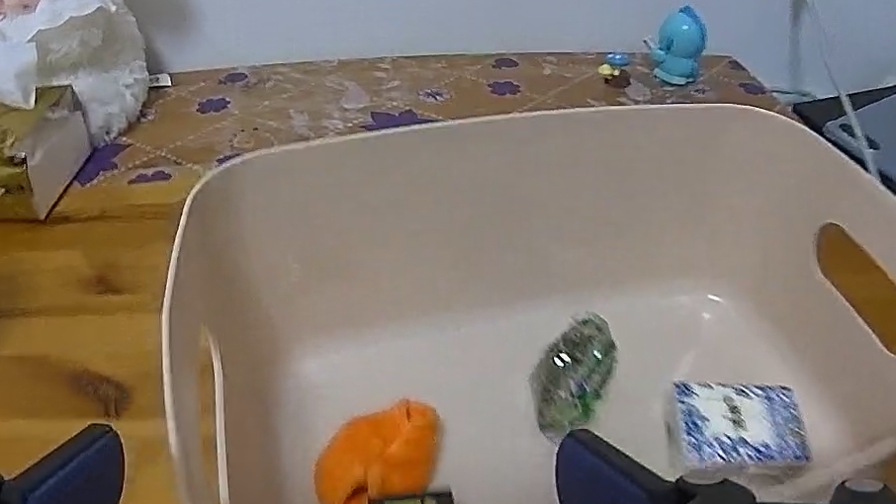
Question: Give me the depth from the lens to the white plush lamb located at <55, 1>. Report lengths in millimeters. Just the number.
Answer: 504

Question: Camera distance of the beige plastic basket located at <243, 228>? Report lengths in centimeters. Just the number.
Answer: 31.3

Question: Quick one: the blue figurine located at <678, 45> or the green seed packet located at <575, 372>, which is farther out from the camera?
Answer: blue figurine

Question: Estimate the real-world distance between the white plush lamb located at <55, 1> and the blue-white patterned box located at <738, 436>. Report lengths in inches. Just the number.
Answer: 20.7

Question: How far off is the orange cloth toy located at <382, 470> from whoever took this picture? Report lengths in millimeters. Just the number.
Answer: 288

